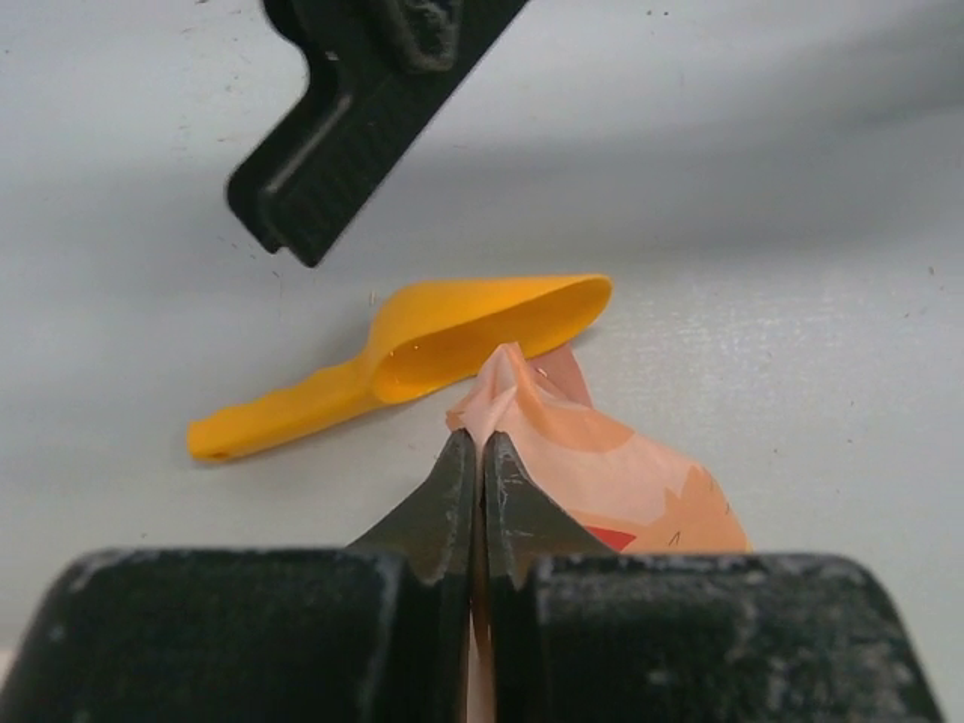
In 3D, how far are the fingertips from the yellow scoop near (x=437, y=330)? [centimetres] 11.3 cm
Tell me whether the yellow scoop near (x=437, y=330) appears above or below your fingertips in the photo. above
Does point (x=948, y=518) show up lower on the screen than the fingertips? yes
